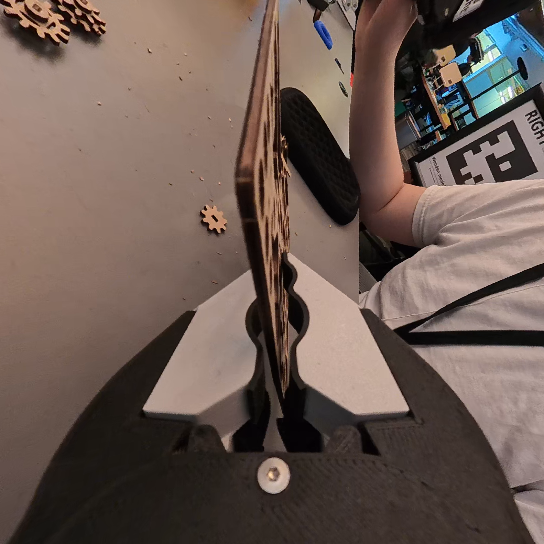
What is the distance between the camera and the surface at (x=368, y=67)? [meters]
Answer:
0.378 meters.
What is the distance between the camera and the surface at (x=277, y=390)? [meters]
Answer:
0.126 meters.
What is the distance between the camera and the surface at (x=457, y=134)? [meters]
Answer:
0.752 meters.
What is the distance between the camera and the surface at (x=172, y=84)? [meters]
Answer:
0.231 meters.
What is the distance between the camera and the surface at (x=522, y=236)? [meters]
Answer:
0.313 meters.
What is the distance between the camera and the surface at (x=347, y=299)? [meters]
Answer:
0.099 meters.
